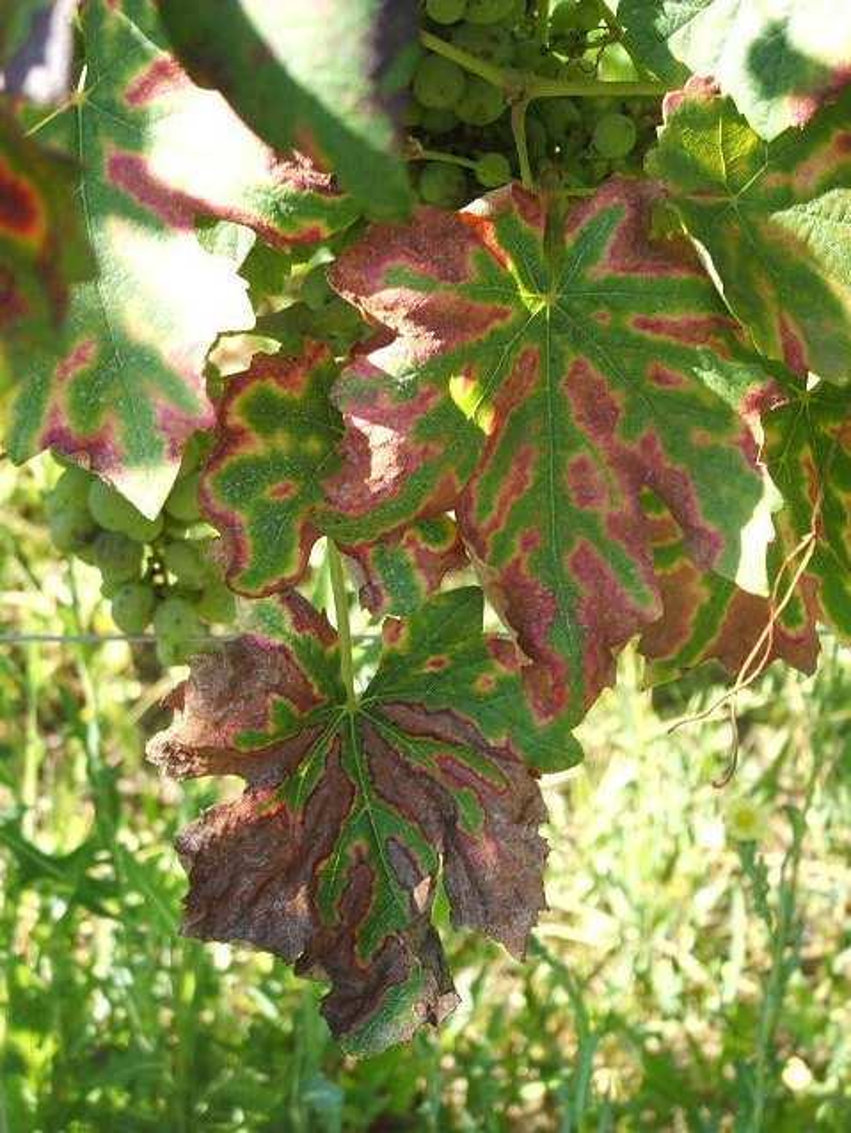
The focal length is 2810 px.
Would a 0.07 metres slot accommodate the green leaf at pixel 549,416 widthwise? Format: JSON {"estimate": false}
